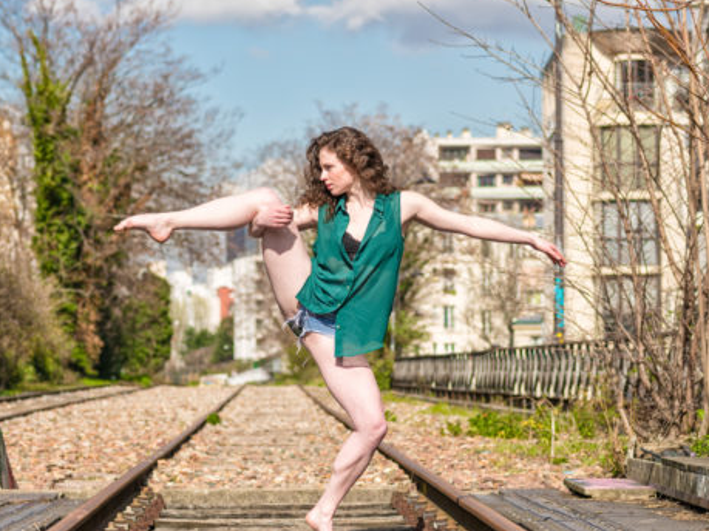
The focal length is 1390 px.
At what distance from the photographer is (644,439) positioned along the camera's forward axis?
32.7 ft

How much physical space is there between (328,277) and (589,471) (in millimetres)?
5794

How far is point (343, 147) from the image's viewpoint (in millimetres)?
5821

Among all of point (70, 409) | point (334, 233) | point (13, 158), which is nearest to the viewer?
point (334, 233)

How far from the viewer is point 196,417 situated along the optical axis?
865 inches

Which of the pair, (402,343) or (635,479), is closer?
(635,479)

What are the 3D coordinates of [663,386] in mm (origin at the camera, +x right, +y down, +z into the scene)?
(2160, 847, 9894)

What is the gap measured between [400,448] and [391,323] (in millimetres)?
29159

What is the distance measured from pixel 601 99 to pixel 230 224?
5813mm

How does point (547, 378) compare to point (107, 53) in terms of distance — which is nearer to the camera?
point (547, 378)

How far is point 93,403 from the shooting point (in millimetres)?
27961

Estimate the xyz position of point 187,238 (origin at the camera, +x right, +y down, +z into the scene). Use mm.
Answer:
(-6456, -1044, 53763)

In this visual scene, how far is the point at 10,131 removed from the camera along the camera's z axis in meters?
59.8

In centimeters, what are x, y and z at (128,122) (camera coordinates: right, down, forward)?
(-874, -554, 5364)

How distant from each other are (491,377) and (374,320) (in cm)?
1958

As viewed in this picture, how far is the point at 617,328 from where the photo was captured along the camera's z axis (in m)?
10.5

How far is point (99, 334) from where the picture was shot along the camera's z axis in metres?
51.8

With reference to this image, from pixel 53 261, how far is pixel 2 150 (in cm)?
1460

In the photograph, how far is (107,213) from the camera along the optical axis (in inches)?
1983

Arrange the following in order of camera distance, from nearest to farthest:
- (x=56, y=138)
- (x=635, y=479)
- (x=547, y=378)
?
1. (x=635, y=479)
2. (x=547, y=378)
3. (x=56, y=138)

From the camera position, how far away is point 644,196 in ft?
34.9

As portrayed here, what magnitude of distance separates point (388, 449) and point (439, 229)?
604cm

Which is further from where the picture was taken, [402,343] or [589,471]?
[402,343]
